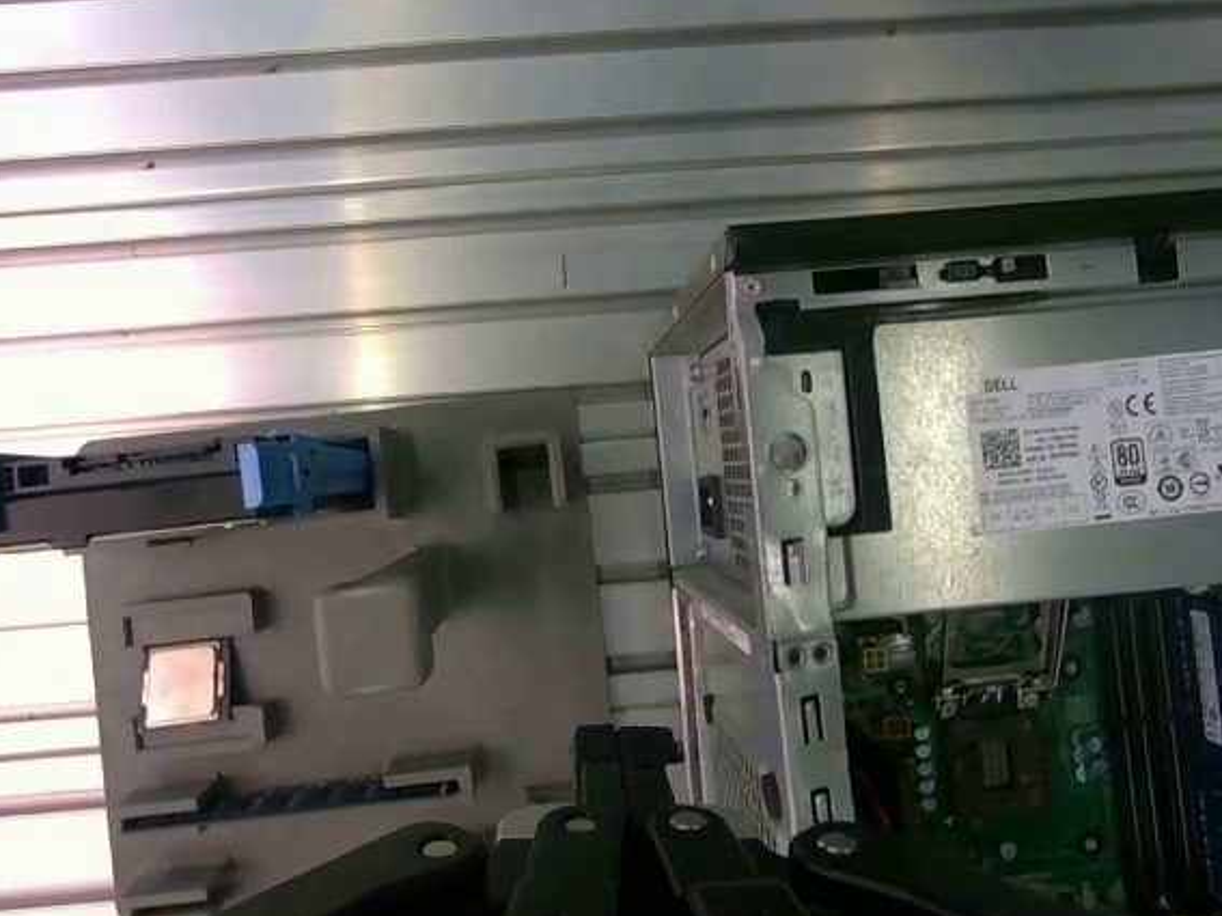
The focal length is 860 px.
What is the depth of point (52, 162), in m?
0.381
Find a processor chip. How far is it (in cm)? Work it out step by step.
Position in the image: (184, 675)
Edges: (143, 684), (225, 684)
Size in pixels = 225 - 143 = 82 px
Actual size: about 3.4 cm
Depth = focal length * actual size / size in pixels = 860 * 3.4 / 82 = 35.7 cm
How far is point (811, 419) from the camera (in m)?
0.209
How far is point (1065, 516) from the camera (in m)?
0.223
